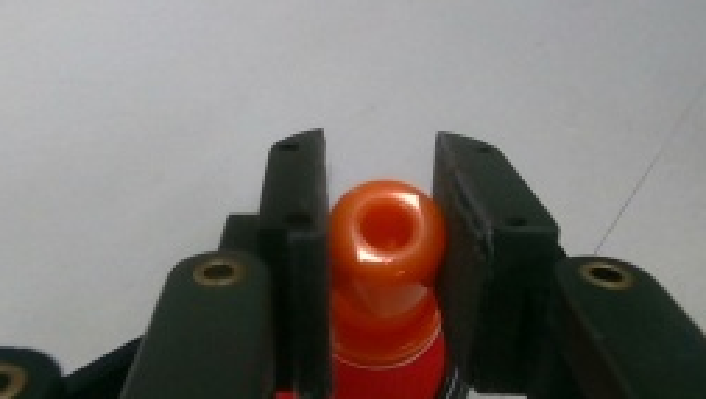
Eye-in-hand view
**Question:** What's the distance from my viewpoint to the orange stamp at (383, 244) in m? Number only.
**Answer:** 0.098

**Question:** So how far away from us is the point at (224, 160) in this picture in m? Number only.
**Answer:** 0.188

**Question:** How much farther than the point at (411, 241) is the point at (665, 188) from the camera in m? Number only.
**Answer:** 0.112

